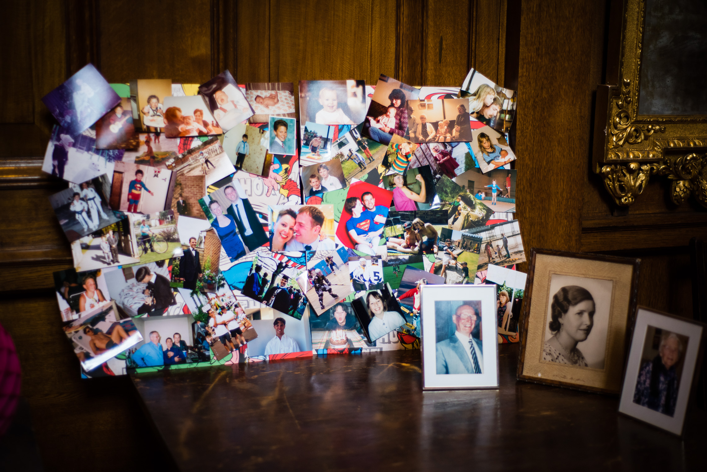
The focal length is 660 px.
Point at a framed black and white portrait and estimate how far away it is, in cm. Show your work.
Location: (577, 320)
Edges: (567, 385), (587, 254)
Apparent size = √((587 − 567)² + (385 − 254)²) = 133 px
True size ≈ 27.3 cm
Depth = focal length × true size / apparent size = 660 × 27.3 / 133 = 135.5 cm
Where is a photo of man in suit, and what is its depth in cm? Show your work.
Location: (461, 345)
Edges: (457, 373), (466, 305)
Apparent size = √((466 − 457)² + (373 − 305)²) = 69 px
True size ≈ 14.3 cm
Depth = focal length × true size / apparent size = 660 × 14.3 / 69 = 136.8 cm
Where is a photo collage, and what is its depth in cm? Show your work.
Location: (276, 216)
Edges: (64, 230), (513, 198)
Apparent size = √((513 − 64)² + (230 − 198)²) = 450 px
True size ≈ 97.7 cm
Depth = focal length × true size / apparent size = 660 × 97.7 / 450 = 143.3 cm
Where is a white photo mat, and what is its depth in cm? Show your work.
Location: (635, 367)
Edges: (654, 425), (667, 316)
Apparent size = √((667 − 654)² + (425 − 316)²) = 110 px
True size ≈ 20.1 cm
Depth = focal length × true size / apparent size = 660 × 20.1 / 110 = 120.6 cm
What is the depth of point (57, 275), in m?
1.343
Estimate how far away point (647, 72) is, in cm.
163.4
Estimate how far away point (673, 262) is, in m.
1.841
